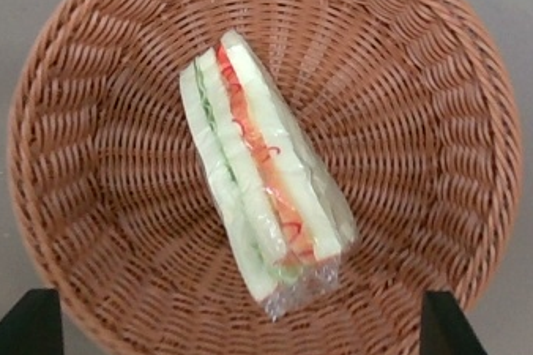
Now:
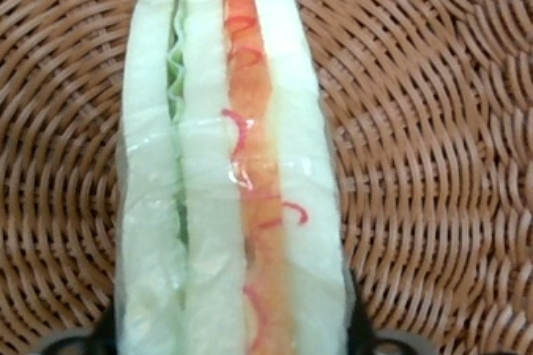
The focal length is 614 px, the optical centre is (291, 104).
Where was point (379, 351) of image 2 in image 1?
on the gripper
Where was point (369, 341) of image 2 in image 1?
on the gripper
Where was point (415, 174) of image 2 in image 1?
[375, 95]
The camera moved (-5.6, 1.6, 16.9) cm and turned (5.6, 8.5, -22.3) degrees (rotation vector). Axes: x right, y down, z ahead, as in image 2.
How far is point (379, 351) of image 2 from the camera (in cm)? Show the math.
In image 1: it moves with the camera, so can't triangulate
Estimated depth ≈ 11.5 cm
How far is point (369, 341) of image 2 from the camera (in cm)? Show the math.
In image 1: it moves with the camera, so can't triangulate
Estimated depth ≈ 12.0 cm
